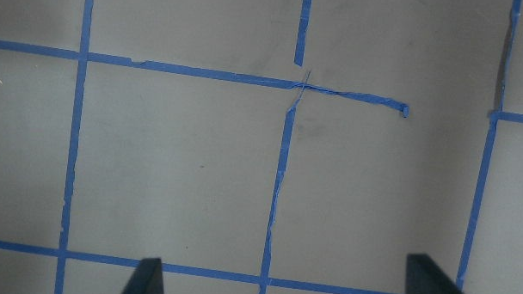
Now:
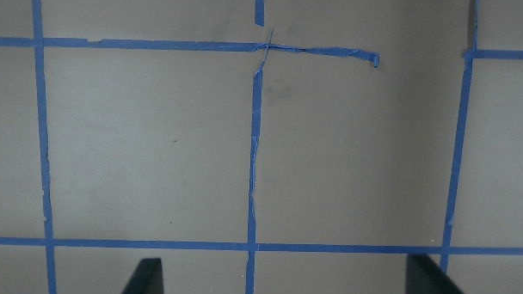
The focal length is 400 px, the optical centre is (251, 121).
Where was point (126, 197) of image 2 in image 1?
[145, 216]
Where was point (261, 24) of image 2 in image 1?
[300, 64]
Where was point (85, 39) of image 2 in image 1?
[129, 59]
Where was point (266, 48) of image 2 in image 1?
[302, 87]
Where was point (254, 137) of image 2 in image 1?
[279, 172]
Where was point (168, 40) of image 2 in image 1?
[208, 69]
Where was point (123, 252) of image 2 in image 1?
hidden
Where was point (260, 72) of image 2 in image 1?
[293, 109]
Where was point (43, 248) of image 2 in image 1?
[55, 258]
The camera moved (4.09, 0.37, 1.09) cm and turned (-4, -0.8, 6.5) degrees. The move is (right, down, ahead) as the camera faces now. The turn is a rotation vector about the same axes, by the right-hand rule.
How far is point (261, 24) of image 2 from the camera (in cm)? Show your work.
In image 1: (300, 64)
Lens distortion: small
With the camera's turn undone = (300, 64) rotated by (4, 0.8, -6.5) degrees = (298, 29)
Shift in x = 298 − 261 = 37 px
Pixels from centre = 298 − 251 = 47 px
Depth = (focal length × move right − pixels from centre × move ahead) / shift = (400 × 4.09 − 47 × 1.09) / 37 = (1636 − 51.23) / 37 = 1584.77 / 37 = 42.8 cm
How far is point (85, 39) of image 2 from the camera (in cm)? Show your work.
In image 1: (129, 59)
Lens distortion: small
With the camera's turn undone = (129, 59) rotated by (4, 0.8, -6.5) degrees = (126, 45)
Shift in x = 126 − 85 = 41 px
Pixels from centre = 126 − 251 = -125 px
Depth = (focal length × move right − pixels from centre × move ahead) / shift = (400 × 4.09 − (-125) × 1.09) / 41 = (1636 − (-136.25)) / 41 = 1772.25 / 41 = 43.2 cm
